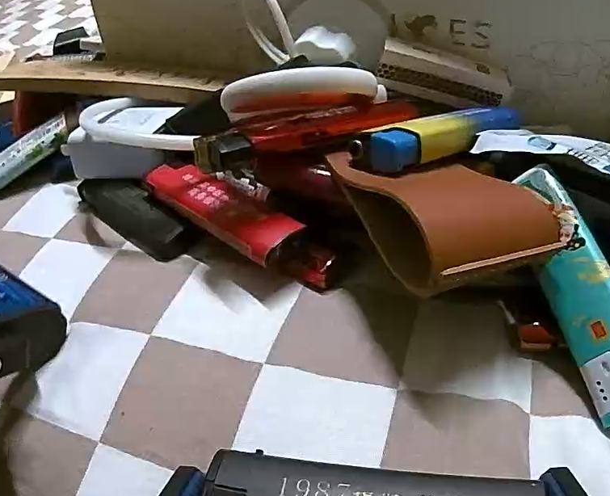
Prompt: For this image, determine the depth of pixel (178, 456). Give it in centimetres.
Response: approximately 11.9 centimetres

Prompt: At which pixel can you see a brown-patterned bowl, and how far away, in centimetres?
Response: not visible

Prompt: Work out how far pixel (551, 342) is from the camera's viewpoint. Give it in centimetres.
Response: approximately 12.9 centimetres

